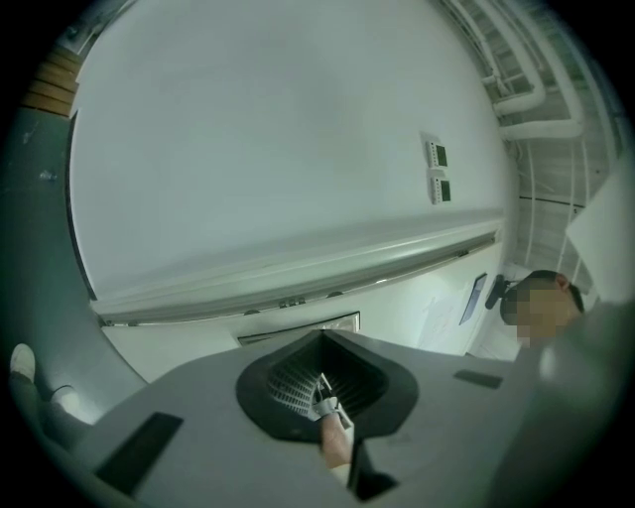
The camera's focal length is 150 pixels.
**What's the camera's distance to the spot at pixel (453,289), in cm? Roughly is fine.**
48 cm.

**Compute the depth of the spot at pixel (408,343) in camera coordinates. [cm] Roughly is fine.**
51 cm.

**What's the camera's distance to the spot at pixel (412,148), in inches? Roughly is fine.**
13 in.

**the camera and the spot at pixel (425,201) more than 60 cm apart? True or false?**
False.

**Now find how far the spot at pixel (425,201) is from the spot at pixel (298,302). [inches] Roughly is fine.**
18 in.

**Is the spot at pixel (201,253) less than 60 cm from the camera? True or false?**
True.

